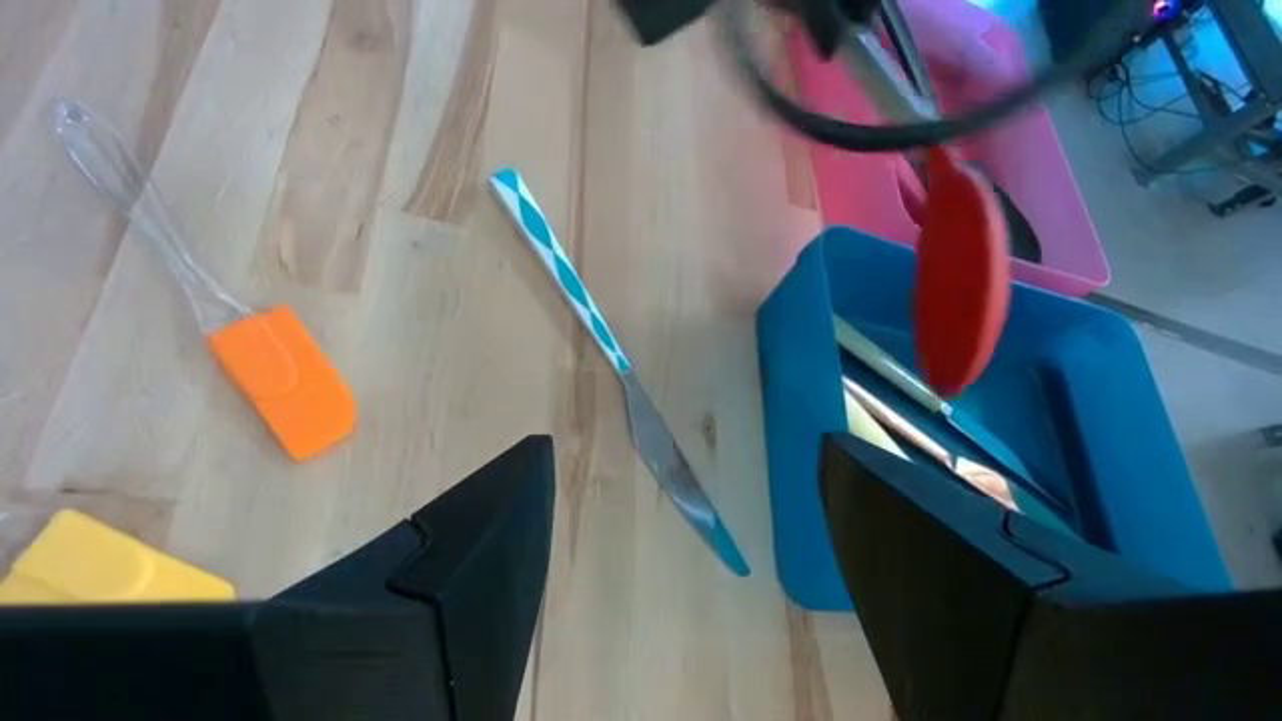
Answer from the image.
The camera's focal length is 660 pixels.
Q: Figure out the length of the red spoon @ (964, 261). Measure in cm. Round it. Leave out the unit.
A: 9
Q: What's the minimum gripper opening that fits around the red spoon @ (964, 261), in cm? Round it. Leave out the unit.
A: 4
